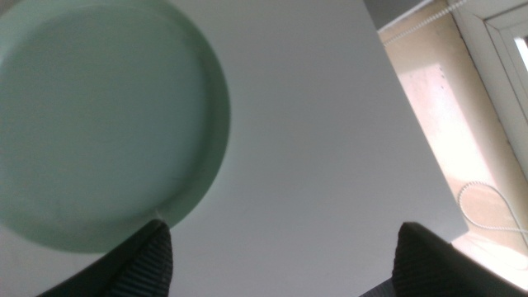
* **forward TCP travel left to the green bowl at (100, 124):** 17.5 cm
